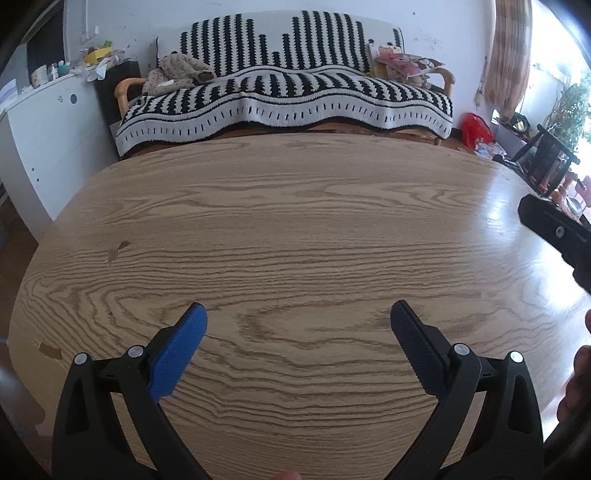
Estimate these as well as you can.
**Pixel (392, 372) or pixel (487, 284), which one's closer?**
Pixel (392, 372) sits closer.

**Find the depth of the desk seen at (296, 207).**
I'd say 271 mm.

